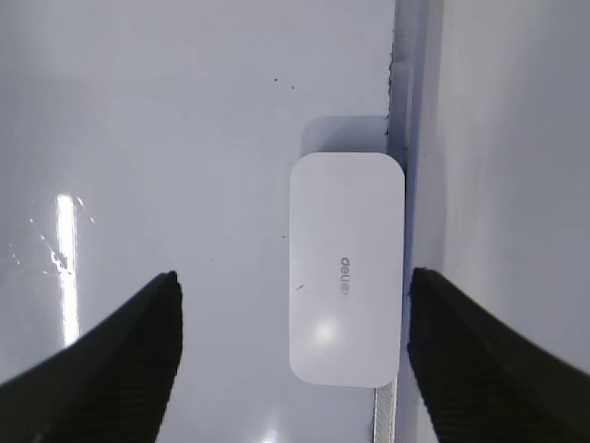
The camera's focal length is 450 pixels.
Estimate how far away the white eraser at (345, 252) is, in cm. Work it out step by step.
Physical span ≈ 13.1 cm
Edges: (342, 385), (348, 154)
Apparent span = √((348 - 342)² + (385 - 154)²) = 231 px
Depth = focal length × physical span / apparent span = 450 × 13.1 / 231 = 25.5 cm
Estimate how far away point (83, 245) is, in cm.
29.2
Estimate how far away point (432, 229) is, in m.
0.276
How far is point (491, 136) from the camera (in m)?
0.265
